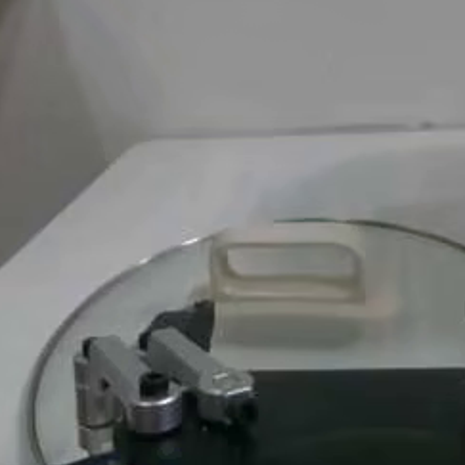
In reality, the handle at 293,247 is 4.1 cm wide.
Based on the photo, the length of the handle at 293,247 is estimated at 8.4 cm.
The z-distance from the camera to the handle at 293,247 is 33.6 cm.
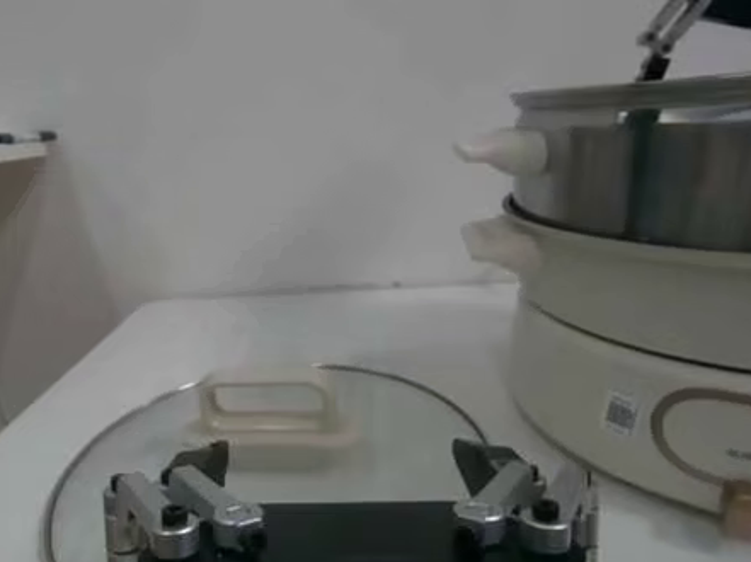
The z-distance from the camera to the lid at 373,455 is 38.0 cm.
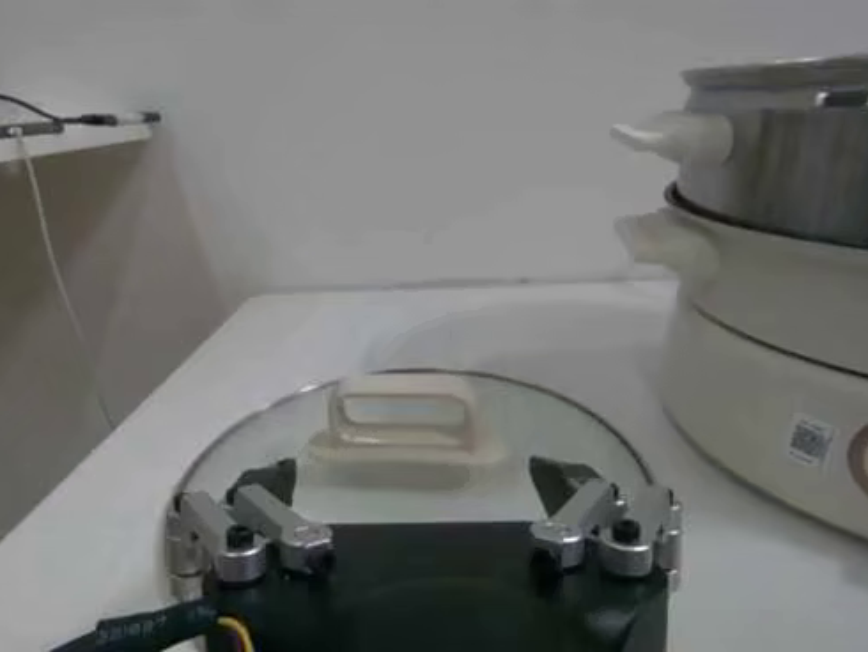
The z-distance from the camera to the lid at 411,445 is 34.0 cm.
